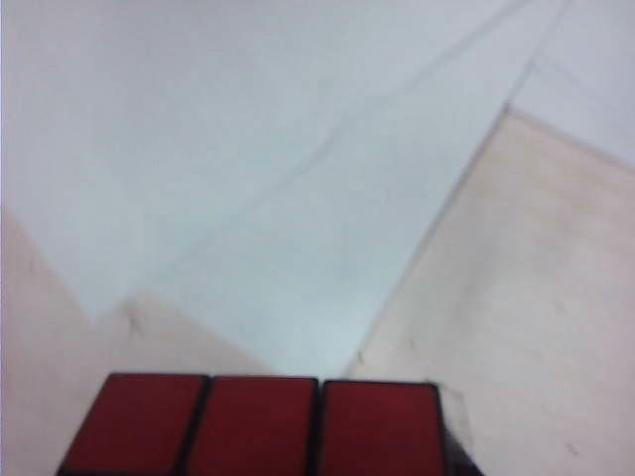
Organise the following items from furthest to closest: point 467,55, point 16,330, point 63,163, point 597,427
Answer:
point 16,330
point 63,163
point 597,427
point 467,55

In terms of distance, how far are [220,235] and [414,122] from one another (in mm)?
79

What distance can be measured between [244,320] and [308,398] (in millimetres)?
97

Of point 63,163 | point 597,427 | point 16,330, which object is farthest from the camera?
point 16,330

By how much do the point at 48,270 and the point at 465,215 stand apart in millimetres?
169

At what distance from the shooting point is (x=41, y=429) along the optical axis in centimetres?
21.8

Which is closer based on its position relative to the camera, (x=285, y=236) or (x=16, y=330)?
(x=285, y=236)

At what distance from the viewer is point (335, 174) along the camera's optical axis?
0.150 metres

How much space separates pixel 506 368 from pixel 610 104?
88mm

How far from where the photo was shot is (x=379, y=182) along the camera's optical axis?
147 millimetres

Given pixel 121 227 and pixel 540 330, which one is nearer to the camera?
pixel 540 330

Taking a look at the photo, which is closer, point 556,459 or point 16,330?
point 556,459

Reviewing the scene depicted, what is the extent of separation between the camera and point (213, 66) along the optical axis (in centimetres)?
15.0

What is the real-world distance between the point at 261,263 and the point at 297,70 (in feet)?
0.222

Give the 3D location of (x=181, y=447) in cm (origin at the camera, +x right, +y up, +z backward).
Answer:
(-2.3, -3.4, -7.4)

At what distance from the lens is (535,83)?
0.129 metres

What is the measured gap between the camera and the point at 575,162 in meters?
0.132

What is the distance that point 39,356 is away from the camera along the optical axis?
0.672 feet

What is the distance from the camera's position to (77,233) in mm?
181

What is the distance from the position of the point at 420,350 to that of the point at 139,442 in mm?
107

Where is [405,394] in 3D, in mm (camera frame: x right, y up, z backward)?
(15, -28, -80)

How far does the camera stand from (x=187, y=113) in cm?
15.7

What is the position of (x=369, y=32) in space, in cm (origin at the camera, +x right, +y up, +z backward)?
(1.4, 6.1, -13.6)
